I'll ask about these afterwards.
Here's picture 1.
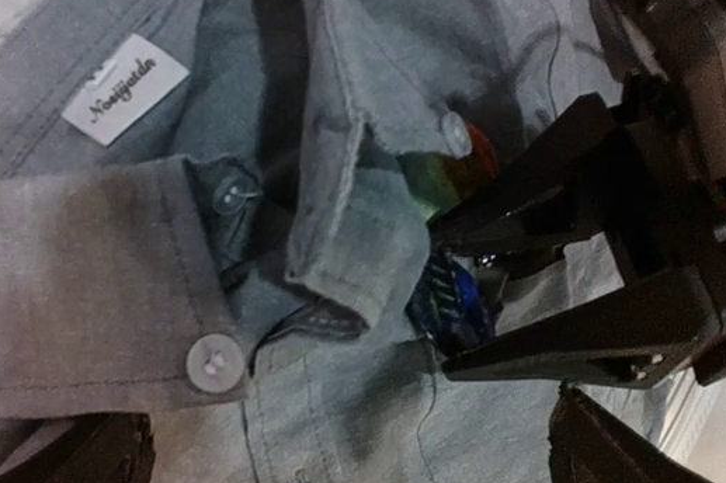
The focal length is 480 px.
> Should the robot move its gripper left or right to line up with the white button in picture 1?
left
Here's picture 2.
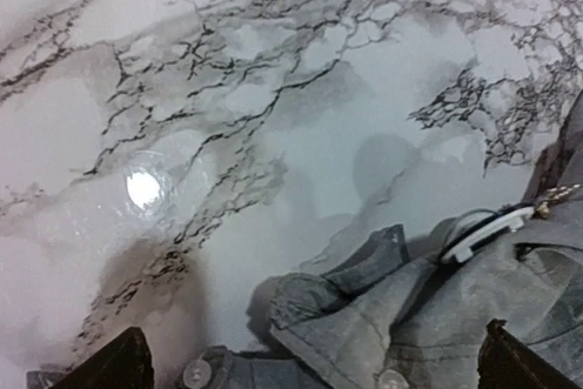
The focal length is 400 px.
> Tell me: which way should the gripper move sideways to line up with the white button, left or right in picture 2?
right
